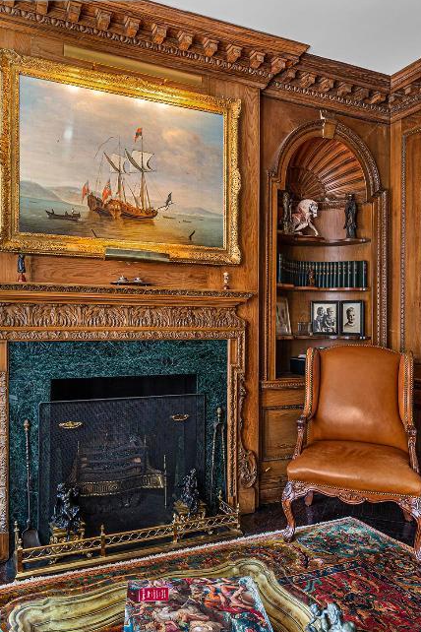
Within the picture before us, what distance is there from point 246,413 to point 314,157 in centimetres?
217

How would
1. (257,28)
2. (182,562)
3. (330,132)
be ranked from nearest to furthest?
(182,562)
(257,28)
(330,132)

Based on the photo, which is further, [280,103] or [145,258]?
[280,103]

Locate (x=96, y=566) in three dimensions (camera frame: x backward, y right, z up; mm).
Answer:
(-2590, -604, -1329)

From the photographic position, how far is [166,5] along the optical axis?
2.90m

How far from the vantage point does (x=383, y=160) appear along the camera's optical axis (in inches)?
157

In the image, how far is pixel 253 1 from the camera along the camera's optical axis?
2872 millimetres

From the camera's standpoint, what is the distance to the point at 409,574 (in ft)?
8.08

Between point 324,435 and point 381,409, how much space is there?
403mm

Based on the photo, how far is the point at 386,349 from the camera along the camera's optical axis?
331 centimetres

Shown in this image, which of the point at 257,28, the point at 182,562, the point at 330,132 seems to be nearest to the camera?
the point at 182,562

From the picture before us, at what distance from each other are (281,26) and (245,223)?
1.29 metres

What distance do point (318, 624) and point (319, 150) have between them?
3518 millimetres

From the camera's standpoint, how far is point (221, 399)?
3.26m

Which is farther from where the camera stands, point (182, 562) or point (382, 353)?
point (382, 353)

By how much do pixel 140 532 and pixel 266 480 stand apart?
3.40 feet

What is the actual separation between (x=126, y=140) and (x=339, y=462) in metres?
2.29

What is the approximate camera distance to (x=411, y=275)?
152 inches

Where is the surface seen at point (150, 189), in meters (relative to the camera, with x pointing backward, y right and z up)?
(-3.08, -0.38, 0.81)

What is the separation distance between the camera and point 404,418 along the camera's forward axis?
9.91 feet

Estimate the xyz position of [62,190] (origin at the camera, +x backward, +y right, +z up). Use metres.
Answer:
(-2.84, -0.88, 0.74)

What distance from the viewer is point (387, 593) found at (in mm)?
2280
